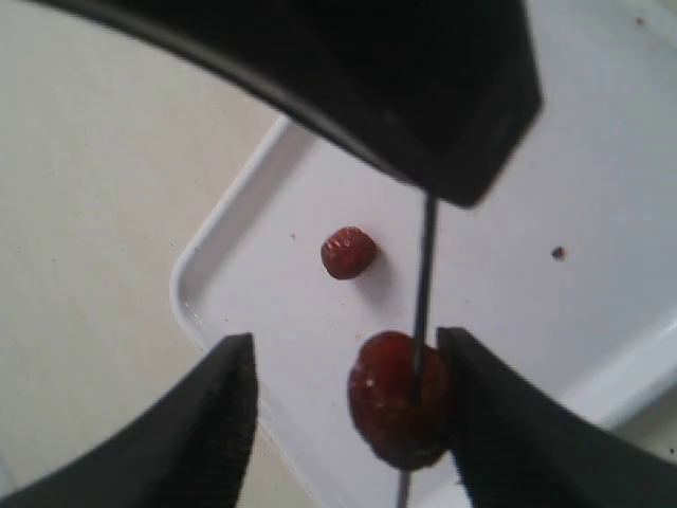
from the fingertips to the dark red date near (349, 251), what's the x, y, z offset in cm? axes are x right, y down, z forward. (0.4, -2.2, 11.5)
